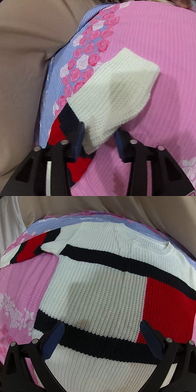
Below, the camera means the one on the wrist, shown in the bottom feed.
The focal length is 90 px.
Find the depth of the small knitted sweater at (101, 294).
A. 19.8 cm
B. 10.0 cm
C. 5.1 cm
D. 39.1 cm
A

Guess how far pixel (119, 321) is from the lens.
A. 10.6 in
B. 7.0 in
B

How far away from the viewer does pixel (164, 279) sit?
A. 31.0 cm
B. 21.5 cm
B

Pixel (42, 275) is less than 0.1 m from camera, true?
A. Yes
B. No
B

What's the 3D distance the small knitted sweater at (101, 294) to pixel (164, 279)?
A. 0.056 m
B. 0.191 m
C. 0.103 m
B

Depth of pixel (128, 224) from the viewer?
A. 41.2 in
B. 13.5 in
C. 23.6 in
B

